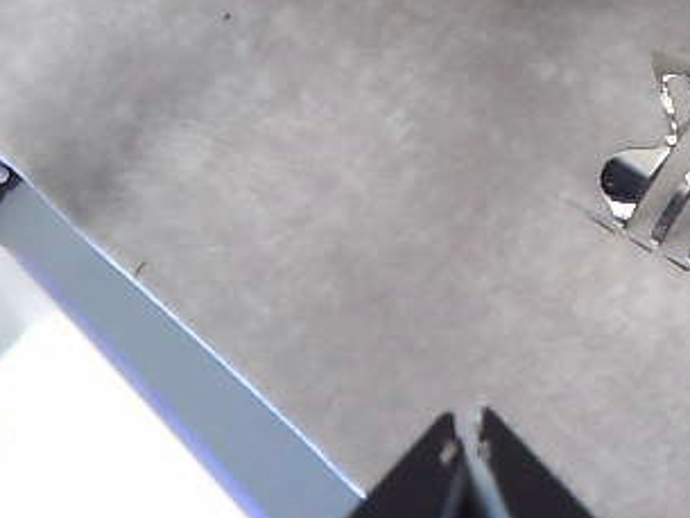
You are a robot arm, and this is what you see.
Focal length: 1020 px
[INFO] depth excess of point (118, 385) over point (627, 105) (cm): 11
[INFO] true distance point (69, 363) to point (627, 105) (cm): 34
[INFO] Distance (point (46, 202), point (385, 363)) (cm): 26
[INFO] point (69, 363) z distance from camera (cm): 59
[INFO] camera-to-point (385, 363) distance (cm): 48
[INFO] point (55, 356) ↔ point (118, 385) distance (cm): 5
